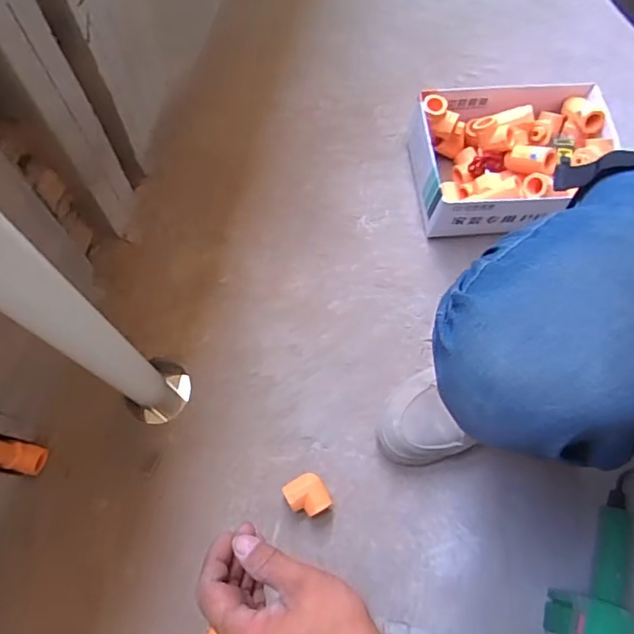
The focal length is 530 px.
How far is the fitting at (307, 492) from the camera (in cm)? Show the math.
Opposite edges: (296, 477), (317, 516)
Real span ≈ 5.6 cm
Apparent span = √((317 − 296)² + (516 − 477)²) = 44 px
Distance = focal length × real span / apparent span = 530 × 5.6 / 44 = 67.5 cm
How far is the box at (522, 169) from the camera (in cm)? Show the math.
Opposite edges: (408, 147), (618, 147)
Real span ≈ 32.2 cm
Apparent span = 618 − 408 = 210 px
Distance = focal length × real span / apparent span = 530 × 32.2 / 210 = 81.3 cm
